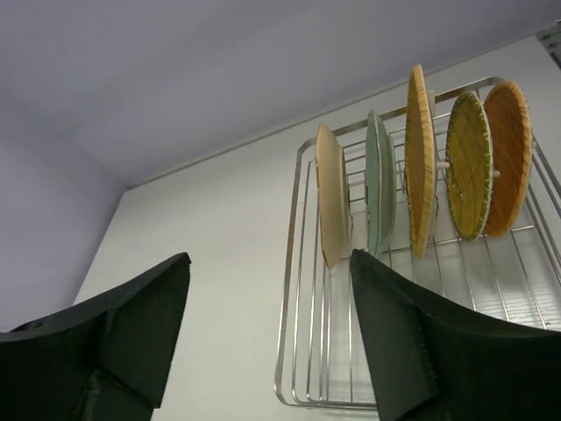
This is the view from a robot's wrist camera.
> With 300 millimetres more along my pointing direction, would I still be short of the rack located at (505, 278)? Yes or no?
no
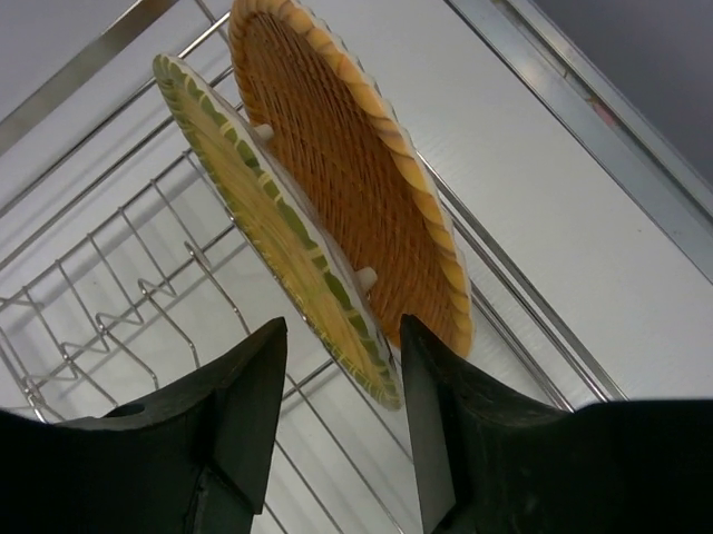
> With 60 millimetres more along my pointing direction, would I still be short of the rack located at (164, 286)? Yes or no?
yes
